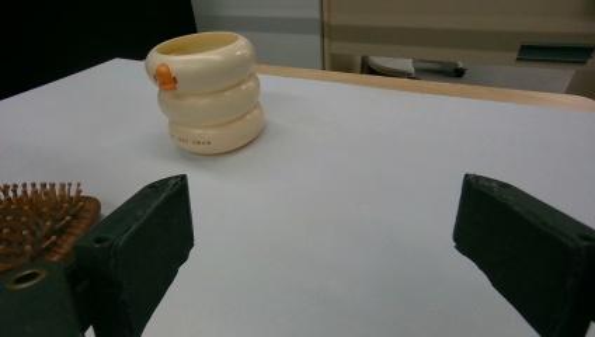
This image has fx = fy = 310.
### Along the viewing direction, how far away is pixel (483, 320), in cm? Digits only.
15.9

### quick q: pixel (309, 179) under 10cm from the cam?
no

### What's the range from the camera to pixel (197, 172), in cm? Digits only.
29.0

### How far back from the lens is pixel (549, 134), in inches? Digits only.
11.5

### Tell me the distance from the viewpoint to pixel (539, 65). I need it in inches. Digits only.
45.5

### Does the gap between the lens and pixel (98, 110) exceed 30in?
no

